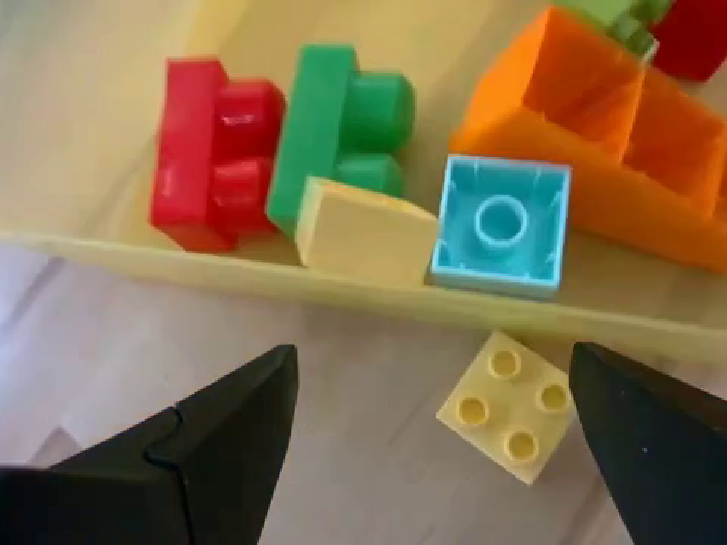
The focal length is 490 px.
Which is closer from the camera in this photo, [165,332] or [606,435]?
[606,435]

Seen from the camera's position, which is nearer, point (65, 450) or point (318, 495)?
point (318, 495)

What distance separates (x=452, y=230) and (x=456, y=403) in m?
0.05

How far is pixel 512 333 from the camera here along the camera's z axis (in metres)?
0.16

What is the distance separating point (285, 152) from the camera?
0.523 feet

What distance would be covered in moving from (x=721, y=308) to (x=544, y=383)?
6.9 cm

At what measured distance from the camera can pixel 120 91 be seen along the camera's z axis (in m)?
0.23

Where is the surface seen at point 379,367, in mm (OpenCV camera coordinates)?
(6, 32, 167)

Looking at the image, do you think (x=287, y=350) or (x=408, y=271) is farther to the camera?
(x=408, y=271)

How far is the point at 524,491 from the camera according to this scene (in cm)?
14.7

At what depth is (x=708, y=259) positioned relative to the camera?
0.15 meters

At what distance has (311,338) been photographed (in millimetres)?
175

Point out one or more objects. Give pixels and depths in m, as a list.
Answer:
- small yellow block (508, 404): 0.136 m

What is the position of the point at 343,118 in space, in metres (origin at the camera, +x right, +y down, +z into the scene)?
(-0.007, -0.051, 0.163)

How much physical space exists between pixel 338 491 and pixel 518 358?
0.07 metres

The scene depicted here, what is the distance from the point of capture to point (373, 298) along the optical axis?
0.505 feet

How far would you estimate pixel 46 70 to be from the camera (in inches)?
9.43

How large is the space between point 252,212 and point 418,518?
4.42 inches
